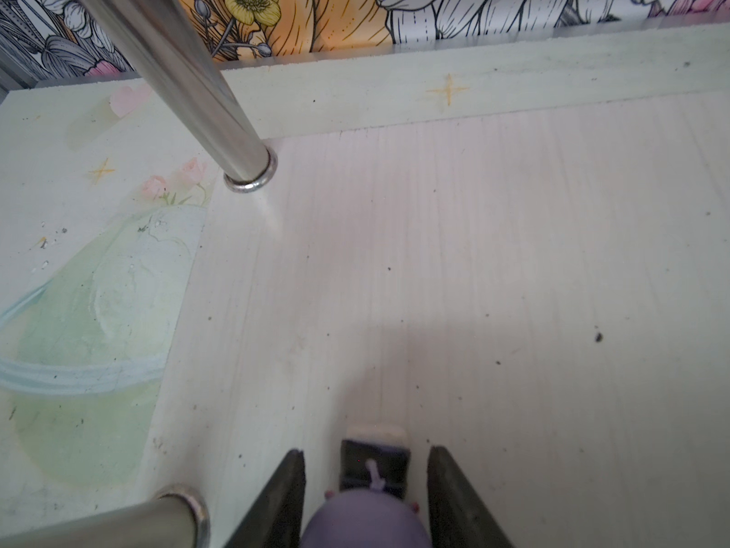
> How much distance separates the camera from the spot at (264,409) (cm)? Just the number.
12.0
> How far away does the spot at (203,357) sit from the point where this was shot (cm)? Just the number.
13.4
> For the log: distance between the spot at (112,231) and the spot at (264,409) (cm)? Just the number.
24.5
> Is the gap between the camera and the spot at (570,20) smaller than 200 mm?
nope
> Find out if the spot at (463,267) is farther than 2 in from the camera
yep
